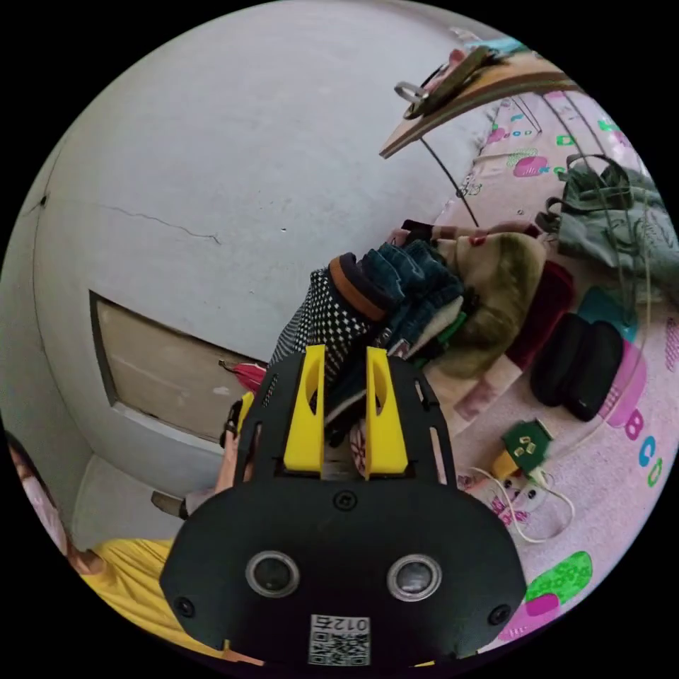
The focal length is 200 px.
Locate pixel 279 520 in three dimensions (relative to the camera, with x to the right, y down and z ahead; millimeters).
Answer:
(-17, 45, 39)

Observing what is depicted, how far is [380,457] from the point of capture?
6.3 centimetres

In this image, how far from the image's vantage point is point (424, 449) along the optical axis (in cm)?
6.4

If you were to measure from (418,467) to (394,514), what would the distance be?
0.022m

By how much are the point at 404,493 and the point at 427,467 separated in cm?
1.8

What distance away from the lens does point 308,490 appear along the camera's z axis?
4.7cm

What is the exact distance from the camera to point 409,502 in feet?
0.142

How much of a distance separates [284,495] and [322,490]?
0.011m

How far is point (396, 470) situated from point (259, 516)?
0.147 feet

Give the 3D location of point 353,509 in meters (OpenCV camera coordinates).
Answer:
(0.003, 0.042, 0.042)

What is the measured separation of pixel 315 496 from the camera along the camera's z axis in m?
0.045

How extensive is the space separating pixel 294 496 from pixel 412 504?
32 mm

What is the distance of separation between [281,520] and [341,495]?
0.018m

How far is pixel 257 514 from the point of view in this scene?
4.0 centimetres

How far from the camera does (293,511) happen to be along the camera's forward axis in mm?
42

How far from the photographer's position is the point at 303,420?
73 mm

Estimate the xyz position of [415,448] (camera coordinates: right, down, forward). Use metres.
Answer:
(0.026, 0.037, 0.065)

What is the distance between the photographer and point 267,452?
0.202 feet
